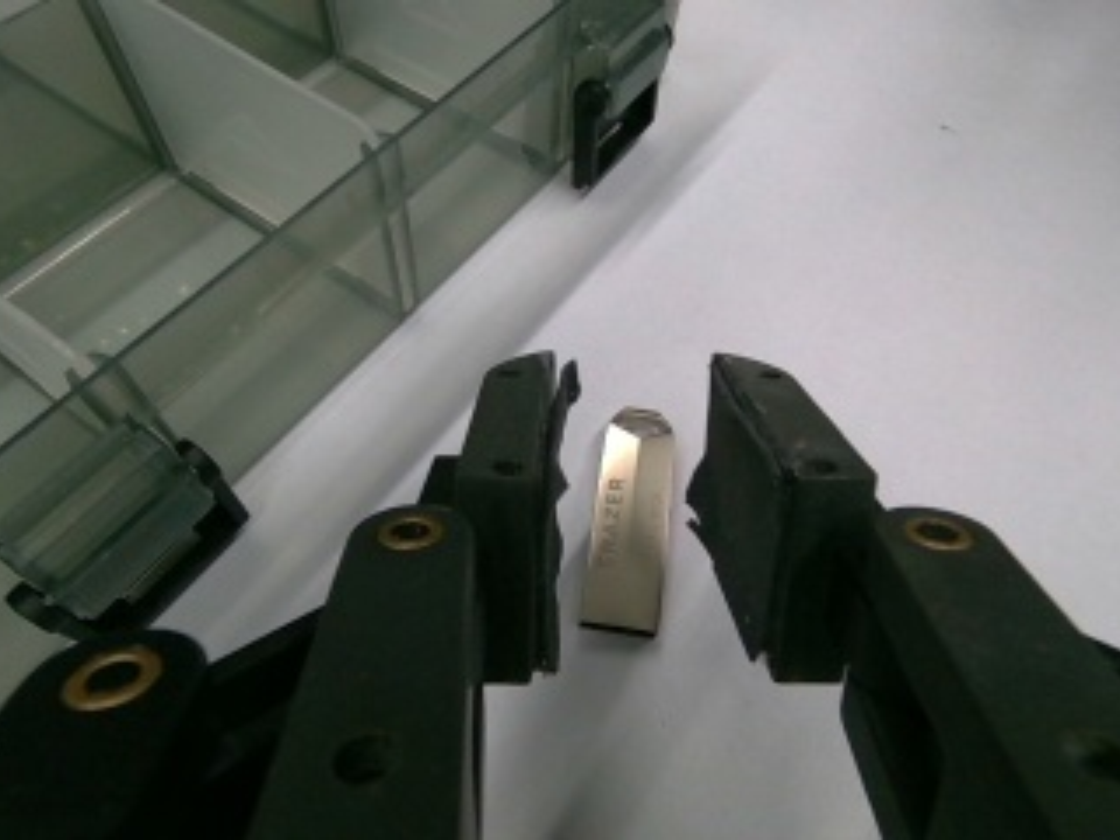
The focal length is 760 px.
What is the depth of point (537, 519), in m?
0.07
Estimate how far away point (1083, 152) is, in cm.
18.5
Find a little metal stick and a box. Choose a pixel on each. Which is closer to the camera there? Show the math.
Little metal stick: at (628, 526), depth ≈ 12.2 cm
Box: at (106, 260), depth ≈ 14.3 cm
Depths: 12.2 < 14.3
Answer: little metal stick
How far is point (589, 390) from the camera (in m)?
0.14
